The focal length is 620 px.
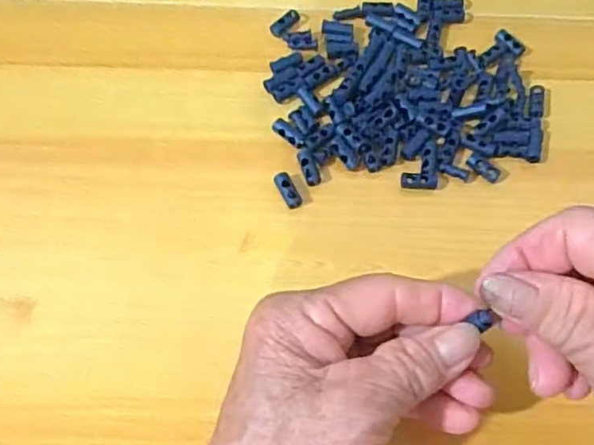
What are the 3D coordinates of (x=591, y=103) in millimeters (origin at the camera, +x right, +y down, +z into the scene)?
(163, -66, 337)

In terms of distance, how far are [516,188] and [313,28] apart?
5.60 inches

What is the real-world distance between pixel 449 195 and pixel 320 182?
0.215ft

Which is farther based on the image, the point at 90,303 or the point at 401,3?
the point at 401,3

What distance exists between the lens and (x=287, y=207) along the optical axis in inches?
12.04

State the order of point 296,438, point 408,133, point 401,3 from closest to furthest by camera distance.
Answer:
point 296,438 < point 408,133 < point 401,3

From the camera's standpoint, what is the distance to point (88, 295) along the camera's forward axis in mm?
289

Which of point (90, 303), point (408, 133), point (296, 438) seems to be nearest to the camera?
point (296, 438)

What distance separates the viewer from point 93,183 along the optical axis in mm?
315

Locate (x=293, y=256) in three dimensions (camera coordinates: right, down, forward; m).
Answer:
(-0.002, 0.016, 0.296)

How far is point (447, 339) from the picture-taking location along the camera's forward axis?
224mm

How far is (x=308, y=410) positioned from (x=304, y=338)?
2.5 cm

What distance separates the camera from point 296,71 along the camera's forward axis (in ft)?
1.09

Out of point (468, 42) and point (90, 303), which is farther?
point (468, 42)

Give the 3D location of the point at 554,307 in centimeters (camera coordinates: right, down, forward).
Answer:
(8.5, 2.8, 20.1)

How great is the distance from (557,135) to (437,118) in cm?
6.7

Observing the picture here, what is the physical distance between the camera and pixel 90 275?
0.29 m

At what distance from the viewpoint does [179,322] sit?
0.937 feet

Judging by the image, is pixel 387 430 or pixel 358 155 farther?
pixel 358 155

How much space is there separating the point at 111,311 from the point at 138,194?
0.06 meters

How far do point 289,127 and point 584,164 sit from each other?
0.16 metres

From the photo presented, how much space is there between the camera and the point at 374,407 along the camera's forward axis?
7.90 inches

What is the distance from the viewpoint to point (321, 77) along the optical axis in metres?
0.33
